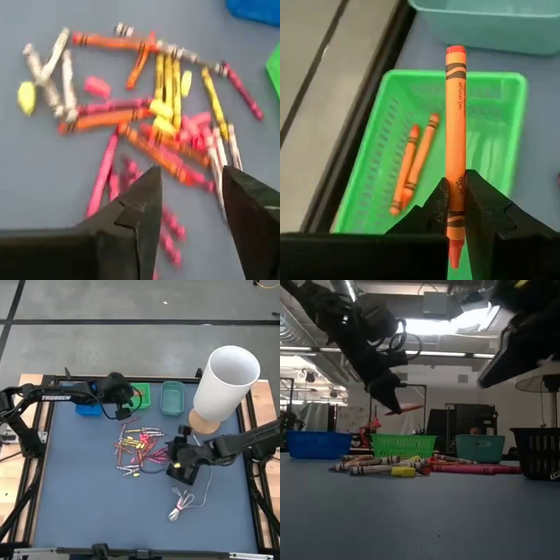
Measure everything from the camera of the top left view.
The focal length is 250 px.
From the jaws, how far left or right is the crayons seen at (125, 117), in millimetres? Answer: Approximately 50 millimetres to the left.
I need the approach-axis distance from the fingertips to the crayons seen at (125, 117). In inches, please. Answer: 5.5 inches from the fingertips.
